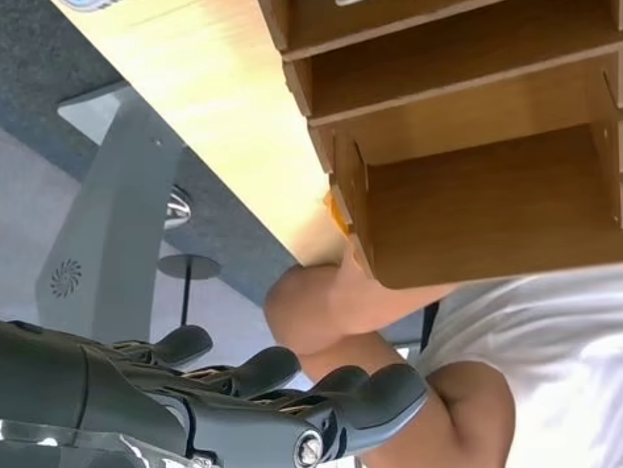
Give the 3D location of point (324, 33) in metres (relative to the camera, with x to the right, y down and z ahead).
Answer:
(0.004, -0.065, 0.194)

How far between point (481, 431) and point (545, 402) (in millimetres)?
89

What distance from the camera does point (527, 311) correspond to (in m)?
0.767

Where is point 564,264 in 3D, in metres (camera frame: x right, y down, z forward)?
(0.098, 0.012, 0.239)

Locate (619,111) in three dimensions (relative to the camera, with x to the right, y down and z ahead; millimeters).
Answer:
(101, -41, 204)

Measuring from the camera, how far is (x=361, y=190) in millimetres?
268

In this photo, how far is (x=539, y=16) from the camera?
0.651 feet

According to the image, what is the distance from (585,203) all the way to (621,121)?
4.9 cm

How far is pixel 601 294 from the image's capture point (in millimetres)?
768

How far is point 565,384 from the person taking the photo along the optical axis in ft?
2.387

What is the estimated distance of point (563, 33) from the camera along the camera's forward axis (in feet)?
0.633

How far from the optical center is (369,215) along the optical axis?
0.273 metres

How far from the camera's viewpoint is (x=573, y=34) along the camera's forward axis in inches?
7.55

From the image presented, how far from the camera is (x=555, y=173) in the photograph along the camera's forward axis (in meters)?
0.256
